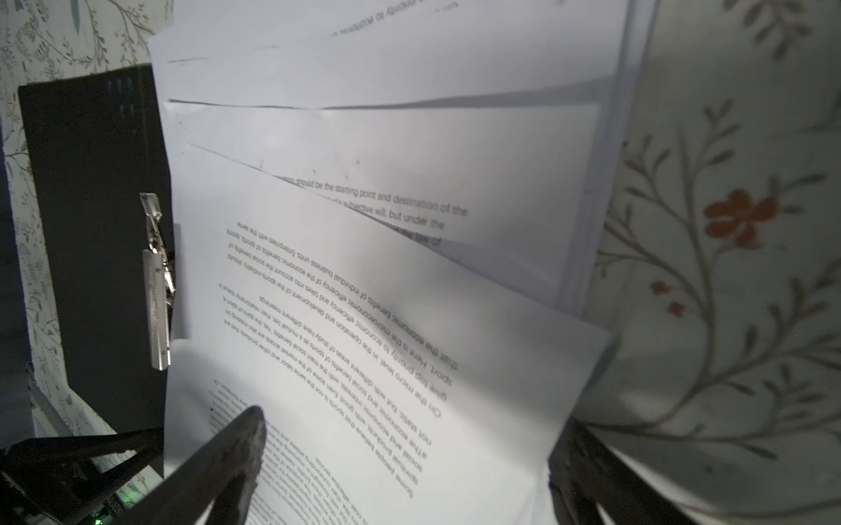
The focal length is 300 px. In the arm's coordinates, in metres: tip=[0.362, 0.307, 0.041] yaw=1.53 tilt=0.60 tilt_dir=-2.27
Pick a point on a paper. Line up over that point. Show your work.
Paper: at (343, 376)
Spot straight below the gripper: (434, 383)
Gap right in the picture ~ -0.047 m
Gap up in the picture ~ -0.008 m, ignoring height (the point only appears above the landing spot because of the viewpoint)
Picture right, in the arm's axes = (cos(yaw), sin(yaw)) = (cos(1.53), sin(1.53)) = (0.041, 0.999)
Picture up, in the arm's axes = (-sin(yaw), cos(yaw)) = (-0.999, 0.041)
Move = gap right * picture right + gap up * picture up = -0.047 * (0.041, 0.999) + (-0.008) * (-0.999, 0.041) = (0.006, -0.047) m
New position = tip + move = (0.362, 0.307) + (0.006, -0.047) = (0.368, 0.260) m
Distance to move = sqrt(0.006**2 + (-0.047)**2) = 0.047 m
Lined up already (within 0.02 m)? 0.047 >= 0.02, so no
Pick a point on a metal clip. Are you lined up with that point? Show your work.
Metal clip: at (159, 278)
Spot straight below the gripper: (434, 383)
Gap right in the picture ~ -0.183 m
Gap up in the picture ~ 0.026 m
Picture right, in the arm's axes = (cos(yaw), sin(yaw)) = (cos(1.53), sin(1.53)) = (0.041, 0.999)
Picture up, in the arm's axes = (-sin(yaw), cos(yaw)) = (-0.999, 0.041)
Move = gap right * picture right + gap up * picture up = -0.183 * (0.041, 0.999) + 0.026 * (-0.999, 0.041) = (-0.033, -0.182) m
New position = tip + move = (0.362, 0.307) + (-0.033, -0.182) = (0.329, 0.125) m
Distance to move = sqrt((-0.033)**2 + (-0.182)**2) = 0.185 m
Lined up (within 0.02 m)? 0.185 >= 0.02, so no
